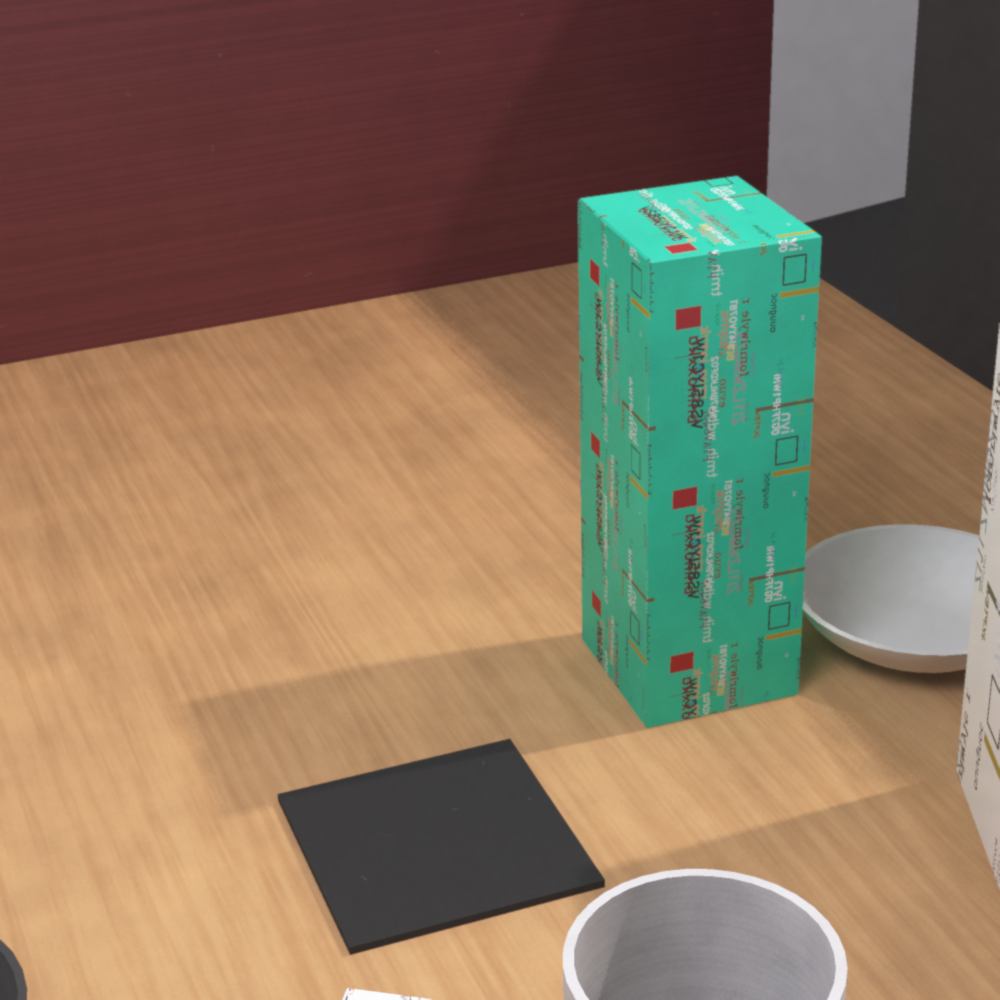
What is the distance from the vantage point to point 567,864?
29.13 inches

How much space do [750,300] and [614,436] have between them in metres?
0.08

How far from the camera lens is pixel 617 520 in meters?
0.81

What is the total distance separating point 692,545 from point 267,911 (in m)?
0.21

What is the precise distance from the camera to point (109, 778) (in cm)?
80.1

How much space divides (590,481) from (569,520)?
148 millimetres

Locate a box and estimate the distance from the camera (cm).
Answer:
(695,443), 76.7 cm

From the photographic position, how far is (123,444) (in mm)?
1067

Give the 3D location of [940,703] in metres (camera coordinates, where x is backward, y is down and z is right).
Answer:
(-0.832, 0.084, 0.182)

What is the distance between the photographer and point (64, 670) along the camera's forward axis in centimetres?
87.2

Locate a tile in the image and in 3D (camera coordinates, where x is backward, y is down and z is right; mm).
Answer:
[436,845], at (-752, 129, -24)

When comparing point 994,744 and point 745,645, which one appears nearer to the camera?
point 994,744

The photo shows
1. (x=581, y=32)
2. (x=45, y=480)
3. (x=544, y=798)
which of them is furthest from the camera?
(x=581, y=32)

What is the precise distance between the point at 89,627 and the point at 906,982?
1.327 ft

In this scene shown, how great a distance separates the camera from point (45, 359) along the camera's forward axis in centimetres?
116.9

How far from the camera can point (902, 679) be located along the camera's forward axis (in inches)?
33.40

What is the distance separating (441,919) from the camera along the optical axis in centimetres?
71.4

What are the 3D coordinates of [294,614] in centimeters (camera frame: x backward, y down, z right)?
(-90.9, 5.2, -9.3)

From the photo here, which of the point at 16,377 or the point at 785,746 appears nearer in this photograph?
the point at 785,746
